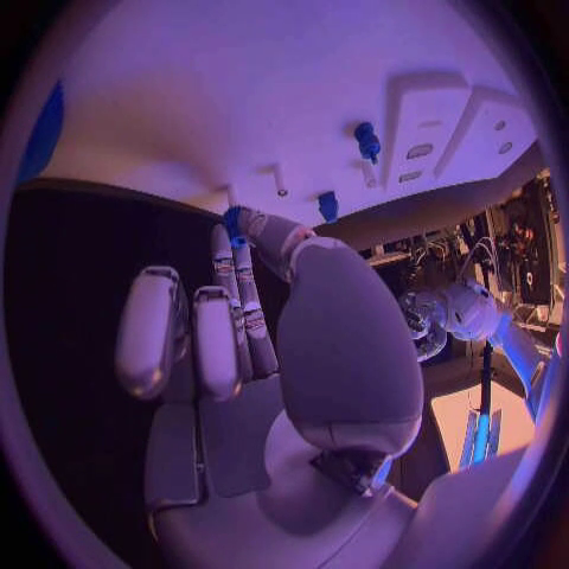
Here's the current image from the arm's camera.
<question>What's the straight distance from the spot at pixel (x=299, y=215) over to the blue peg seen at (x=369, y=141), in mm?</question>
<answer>128 millimeters.</answer>
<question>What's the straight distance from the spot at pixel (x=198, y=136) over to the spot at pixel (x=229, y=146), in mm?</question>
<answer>20 millimeters.</answer>
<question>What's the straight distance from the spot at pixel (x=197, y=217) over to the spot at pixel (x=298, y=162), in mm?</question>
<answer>97 millimeters.</answer>
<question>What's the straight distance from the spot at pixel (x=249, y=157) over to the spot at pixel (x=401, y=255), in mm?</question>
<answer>1669 millimeters.</answer>
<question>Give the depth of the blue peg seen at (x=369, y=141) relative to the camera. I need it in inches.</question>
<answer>3.0 inches.</answer>
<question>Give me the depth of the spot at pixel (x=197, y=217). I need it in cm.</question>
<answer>13.2 centimeters.</answer>
